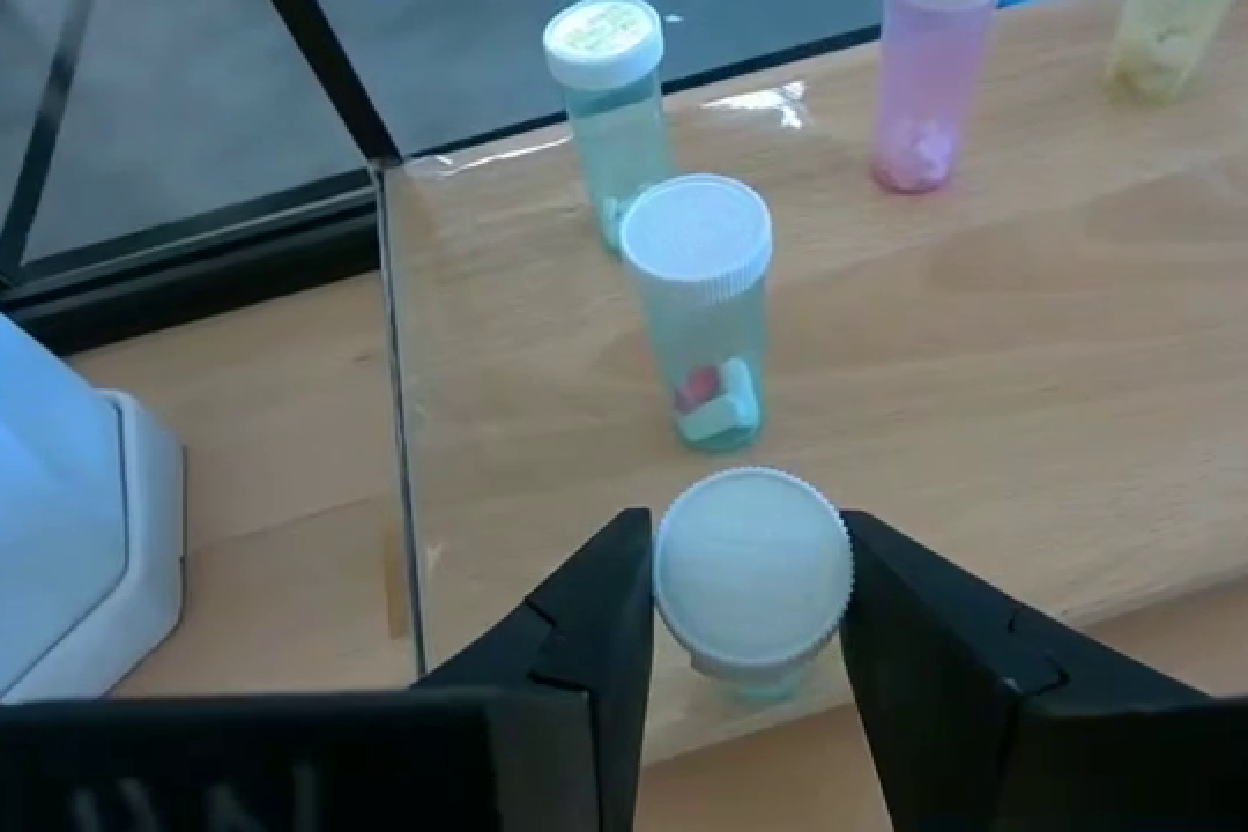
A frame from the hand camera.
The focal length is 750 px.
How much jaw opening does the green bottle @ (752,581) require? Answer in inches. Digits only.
1.0
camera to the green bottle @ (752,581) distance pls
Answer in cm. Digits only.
9.7
